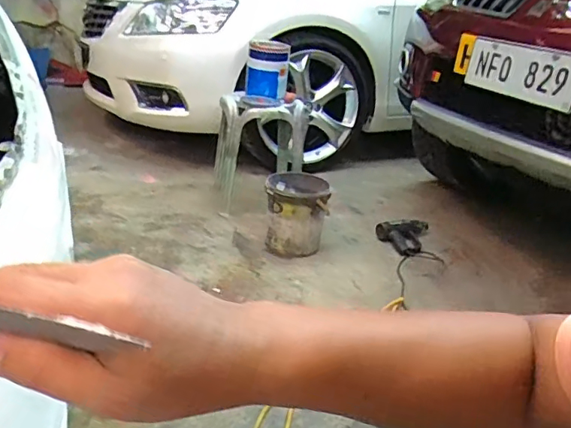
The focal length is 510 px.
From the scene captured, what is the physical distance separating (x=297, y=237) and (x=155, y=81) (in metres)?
1.16

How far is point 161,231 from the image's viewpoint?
196.8cm

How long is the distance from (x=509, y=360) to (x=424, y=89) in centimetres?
187.3

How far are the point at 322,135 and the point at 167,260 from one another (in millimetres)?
1350

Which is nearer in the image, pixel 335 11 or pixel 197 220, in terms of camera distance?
pixel 197 220

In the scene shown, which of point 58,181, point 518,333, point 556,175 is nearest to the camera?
point 518,333

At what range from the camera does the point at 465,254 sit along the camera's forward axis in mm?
1880

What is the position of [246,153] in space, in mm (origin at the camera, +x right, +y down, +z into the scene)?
(-211, -324, 2747)

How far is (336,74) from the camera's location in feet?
8.69

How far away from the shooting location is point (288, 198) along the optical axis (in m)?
1.75

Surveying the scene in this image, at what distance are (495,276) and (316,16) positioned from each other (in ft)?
4.90

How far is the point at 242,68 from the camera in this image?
2185mm

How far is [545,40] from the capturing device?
1.53 metres

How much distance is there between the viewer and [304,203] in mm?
1770

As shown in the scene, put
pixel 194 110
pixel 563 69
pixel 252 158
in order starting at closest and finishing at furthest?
pixel 563 69 → pixel 194 110 → pixel 252 158

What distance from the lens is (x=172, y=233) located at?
1.97 metres

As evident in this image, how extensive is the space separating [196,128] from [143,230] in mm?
764

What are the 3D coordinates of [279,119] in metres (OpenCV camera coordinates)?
(-0.023, -0.383, 2.080)

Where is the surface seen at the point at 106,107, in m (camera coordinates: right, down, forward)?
(-0.937, -0.560, 2.695)

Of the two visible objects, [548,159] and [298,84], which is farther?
[298,84]

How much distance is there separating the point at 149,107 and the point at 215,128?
326mm

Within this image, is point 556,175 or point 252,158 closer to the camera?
point 556,175

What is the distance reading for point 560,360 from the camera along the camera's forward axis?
31.9 centimetres
